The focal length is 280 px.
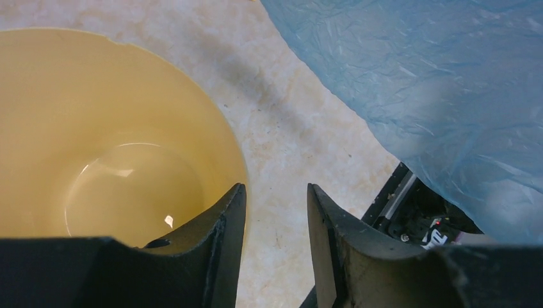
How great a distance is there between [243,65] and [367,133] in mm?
258

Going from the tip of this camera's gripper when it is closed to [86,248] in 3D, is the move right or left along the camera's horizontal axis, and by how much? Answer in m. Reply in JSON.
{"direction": "left", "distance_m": 0.023}

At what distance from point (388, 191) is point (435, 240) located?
12.6cm

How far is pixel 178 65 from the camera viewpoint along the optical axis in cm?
44.6

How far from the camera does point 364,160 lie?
508 millimetres

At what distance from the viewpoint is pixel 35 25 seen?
397 millimetres

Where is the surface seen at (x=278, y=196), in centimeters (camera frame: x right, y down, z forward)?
(0.4, 7.0, 45.3)

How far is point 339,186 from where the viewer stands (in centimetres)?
48.6

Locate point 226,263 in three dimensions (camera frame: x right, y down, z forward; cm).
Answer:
(-1.7, 3.6, 9.1)

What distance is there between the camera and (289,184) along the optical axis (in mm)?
462

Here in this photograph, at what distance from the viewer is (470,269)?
31 mm

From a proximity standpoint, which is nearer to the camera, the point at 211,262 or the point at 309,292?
the point at 211,262

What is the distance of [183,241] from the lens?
0.07m

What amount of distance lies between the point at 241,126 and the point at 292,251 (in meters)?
0.22

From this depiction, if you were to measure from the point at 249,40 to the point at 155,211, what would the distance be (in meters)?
0.32

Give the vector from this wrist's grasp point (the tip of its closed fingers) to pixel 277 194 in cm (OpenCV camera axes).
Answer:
(0.2, 4.7, 30.4)

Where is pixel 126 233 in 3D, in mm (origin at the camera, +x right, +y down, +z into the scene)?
(-199, 106, 364)

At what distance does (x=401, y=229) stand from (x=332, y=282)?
472 millimetres

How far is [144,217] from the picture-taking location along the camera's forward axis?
0.37 metres

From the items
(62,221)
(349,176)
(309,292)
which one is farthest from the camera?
(349,176)

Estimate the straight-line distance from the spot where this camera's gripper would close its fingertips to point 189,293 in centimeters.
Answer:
9.2

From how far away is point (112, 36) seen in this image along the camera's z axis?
0.42 m

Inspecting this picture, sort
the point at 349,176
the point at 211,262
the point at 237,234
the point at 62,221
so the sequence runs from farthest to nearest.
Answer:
1. the point at 349,176
2. the point at 62,221
3. the point at 237,234
4. the point at 211,262

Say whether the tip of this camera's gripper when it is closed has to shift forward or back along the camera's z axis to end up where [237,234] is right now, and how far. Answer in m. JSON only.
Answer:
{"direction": "back", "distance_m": 0.036}

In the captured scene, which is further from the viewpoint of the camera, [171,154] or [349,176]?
[349,176]

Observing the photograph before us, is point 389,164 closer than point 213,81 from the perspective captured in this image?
No

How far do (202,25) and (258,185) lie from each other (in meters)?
0.29
